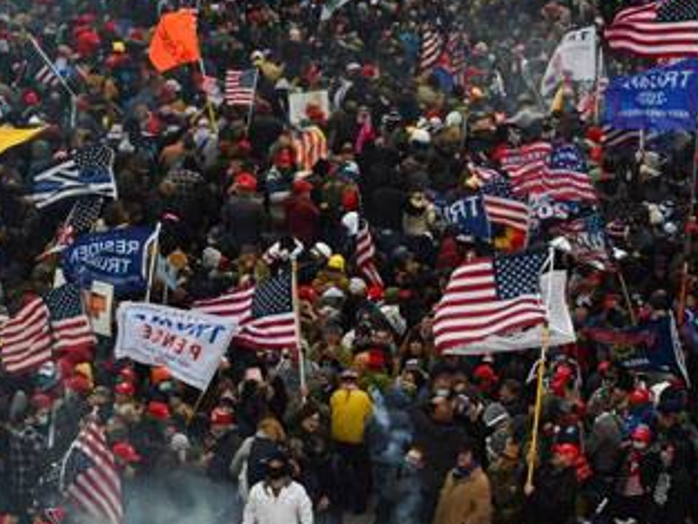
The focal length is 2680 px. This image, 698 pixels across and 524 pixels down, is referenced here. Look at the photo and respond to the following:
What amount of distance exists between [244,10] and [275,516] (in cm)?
1631

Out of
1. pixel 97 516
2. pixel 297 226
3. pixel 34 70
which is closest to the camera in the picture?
pixel 97 516

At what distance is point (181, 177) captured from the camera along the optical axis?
83.9 ft

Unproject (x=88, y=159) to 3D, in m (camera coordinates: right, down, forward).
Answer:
(-2.44, -0.96, 25.09)

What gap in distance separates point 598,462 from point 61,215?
7.30 m

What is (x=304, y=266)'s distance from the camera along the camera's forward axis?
24380 mm

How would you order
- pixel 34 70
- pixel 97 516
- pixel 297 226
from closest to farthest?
1. pixel 97 516
2. pixel 297 226
3. pixel 34 70

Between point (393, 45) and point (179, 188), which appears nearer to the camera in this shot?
point (179, 188)

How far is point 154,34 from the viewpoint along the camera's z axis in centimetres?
3013

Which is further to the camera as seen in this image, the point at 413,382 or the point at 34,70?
the point at 34,70

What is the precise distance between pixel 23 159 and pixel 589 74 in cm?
640

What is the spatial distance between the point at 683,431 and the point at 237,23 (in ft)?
49.5

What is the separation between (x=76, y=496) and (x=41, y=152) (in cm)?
835

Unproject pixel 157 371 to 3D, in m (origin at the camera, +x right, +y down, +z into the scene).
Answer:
(-1.55, 0.88, 21.60)

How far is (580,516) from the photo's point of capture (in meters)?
19.8

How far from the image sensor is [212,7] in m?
34.5

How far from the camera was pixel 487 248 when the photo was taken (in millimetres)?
24876

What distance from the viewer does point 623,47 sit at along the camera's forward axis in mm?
26499

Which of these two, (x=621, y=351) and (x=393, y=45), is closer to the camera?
(x=621, y=351)

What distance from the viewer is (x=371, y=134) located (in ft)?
91.0

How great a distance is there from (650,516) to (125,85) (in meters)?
12.9

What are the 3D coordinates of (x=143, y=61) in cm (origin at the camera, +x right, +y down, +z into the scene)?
(-242, -236, 3162)

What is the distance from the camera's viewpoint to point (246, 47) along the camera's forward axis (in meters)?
33.3
